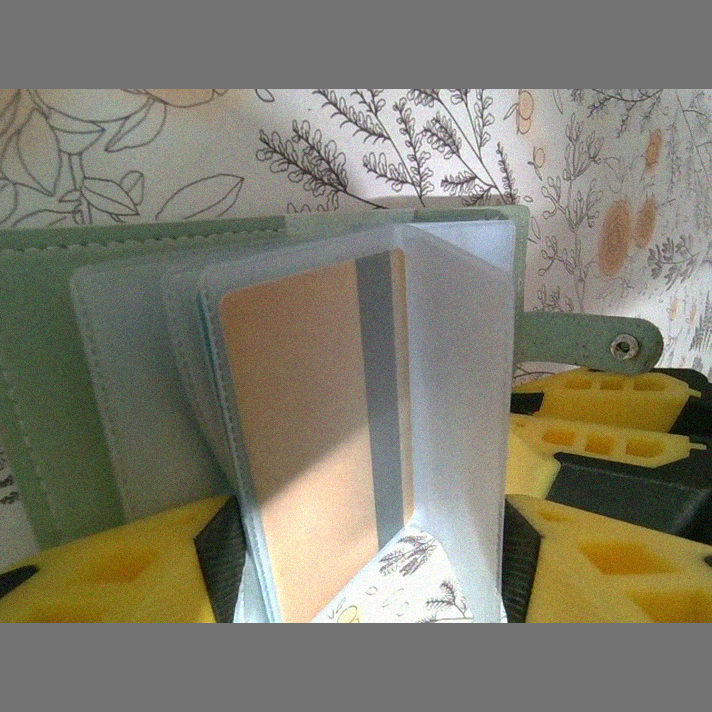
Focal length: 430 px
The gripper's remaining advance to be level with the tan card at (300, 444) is 1 centimetre.
